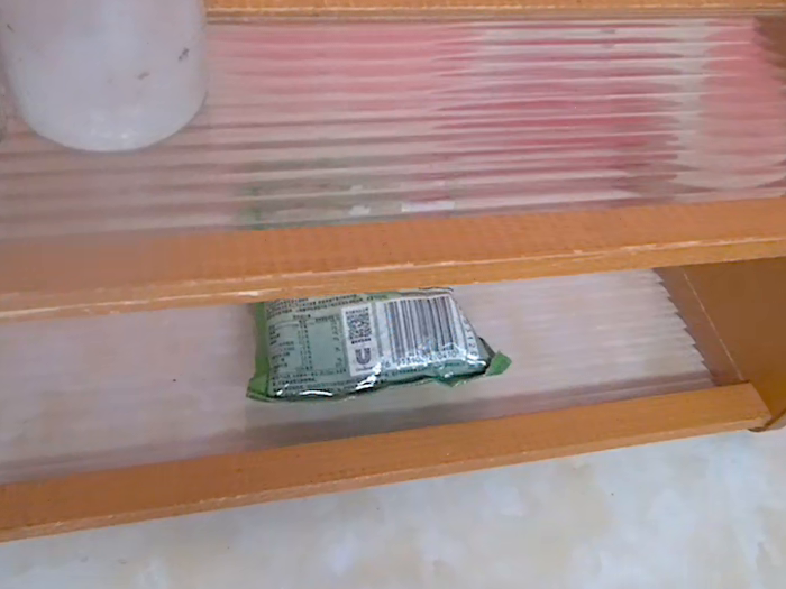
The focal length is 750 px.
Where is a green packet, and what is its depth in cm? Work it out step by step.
Location: (332, 347)
Endpoints: (256, 353), (478, 335)
Apparent size = √((478 − 256)² + (353 − 335)²) = 223 px
Real size ≈ 10.2 cm
Depth = focal length × real size ÷ apparent size = 750 × 10.2 ÷ 223 = 34.3 cm
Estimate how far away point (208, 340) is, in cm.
37.5
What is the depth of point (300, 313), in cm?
35.2
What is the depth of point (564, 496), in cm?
35.8
